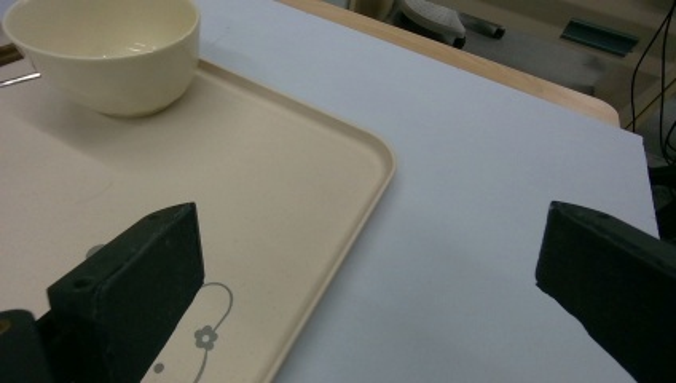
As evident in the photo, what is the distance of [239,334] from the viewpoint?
179mm

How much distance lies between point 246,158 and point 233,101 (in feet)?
0.23

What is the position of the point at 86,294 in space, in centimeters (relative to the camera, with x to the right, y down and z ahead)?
(-3.9, 1.6, 5.4)

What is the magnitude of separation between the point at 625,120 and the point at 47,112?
1573 mm

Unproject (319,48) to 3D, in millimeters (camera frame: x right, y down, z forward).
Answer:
(-19, -157, 378)

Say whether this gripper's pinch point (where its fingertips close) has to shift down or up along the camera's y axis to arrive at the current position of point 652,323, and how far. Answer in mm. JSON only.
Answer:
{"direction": "down", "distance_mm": 16}

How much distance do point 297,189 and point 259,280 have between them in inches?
2.84

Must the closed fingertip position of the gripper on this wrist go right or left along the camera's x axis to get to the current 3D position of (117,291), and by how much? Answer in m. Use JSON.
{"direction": "left", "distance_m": 0.046}

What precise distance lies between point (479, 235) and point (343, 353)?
0.417 ft

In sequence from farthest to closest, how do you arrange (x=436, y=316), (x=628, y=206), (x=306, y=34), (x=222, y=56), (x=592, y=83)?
1. (x=592, y=83)
2. (x=306, y=34)
3. (x=222, y=56)
4. (x=628, y=206)
5. (x=436, y=316)

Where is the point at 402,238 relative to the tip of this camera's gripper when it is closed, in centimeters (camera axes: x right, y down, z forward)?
(3.5, 2.3, 12.1)

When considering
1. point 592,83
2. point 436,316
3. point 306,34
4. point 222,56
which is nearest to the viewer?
point 436,316

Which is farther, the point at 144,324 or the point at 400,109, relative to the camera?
the point at 400,109

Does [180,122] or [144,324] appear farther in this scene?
[180,122]

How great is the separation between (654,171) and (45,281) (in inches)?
57.45

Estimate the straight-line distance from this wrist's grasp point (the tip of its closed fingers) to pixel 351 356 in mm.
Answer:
103

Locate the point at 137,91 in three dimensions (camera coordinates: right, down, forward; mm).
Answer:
(-136, -69, 235)

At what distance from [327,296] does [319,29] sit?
1.069ft

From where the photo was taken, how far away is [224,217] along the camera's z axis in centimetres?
22.2

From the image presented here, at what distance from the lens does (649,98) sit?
1132 millimetres

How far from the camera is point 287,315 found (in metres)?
0.19

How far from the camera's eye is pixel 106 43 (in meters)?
0.30

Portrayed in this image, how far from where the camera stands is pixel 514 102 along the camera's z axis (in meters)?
0.36

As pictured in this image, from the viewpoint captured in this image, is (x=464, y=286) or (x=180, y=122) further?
(x=180, y=122)

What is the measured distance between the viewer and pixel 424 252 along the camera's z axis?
0.23 metres

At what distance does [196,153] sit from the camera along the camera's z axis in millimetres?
254

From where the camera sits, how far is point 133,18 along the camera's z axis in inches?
11.37
